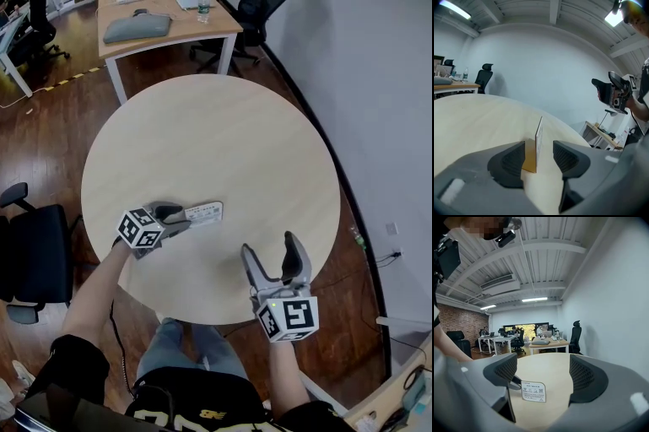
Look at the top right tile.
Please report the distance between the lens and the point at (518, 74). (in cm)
about 126.1 centimeters
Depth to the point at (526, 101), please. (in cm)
about 140.5 centimeters
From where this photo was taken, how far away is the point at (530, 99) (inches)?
about 54.6 inches
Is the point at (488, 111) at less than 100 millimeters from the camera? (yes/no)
no
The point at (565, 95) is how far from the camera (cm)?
about 132.3 centimeters
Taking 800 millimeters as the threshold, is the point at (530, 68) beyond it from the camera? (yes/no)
yes
